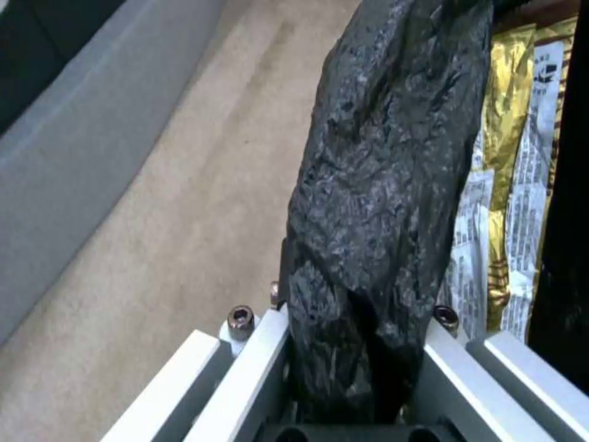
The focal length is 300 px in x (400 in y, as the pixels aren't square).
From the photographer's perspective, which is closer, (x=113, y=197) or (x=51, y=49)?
(x=51, y=49)

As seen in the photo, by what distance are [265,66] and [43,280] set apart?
562 mm

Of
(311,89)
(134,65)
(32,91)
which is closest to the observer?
(32,91)

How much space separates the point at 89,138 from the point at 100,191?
0.260 ft

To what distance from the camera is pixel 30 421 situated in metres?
0.435

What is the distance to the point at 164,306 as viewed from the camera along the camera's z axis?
1.632ft

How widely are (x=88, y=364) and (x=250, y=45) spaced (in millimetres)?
644

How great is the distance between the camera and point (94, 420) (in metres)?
0.431

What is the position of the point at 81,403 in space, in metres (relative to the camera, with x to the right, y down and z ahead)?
(-0.317, 0.199, 0.441)

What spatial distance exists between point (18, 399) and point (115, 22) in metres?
0.482

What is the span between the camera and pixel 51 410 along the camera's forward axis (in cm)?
43.9

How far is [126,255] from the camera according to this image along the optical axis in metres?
0.541

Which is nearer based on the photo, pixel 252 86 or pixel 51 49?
pixel 51 49

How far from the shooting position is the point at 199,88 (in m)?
0.724

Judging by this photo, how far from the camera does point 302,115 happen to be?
0.665 metres

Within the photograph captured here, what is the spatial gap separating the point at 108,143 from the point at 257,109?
0.302 m

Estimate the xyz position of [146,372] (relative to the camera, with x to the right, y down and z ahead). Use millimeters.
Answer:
(-226, 169, 455)

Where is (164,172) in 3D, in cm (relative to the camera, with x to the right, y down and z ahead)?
(-27.1, -7.9, 61.9)

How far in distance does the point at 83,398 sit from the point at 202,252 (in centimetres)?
23.6

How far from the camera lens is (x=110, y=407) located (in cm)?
43.6

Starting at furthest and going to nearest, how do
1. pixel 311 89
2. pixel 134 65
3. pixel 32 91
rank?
1. pixel 311 89
2. pixel 134 65
3. pixel 32 91

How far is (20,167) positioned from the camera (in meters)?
0.426

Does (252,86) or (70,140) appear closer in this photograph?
(70,140)
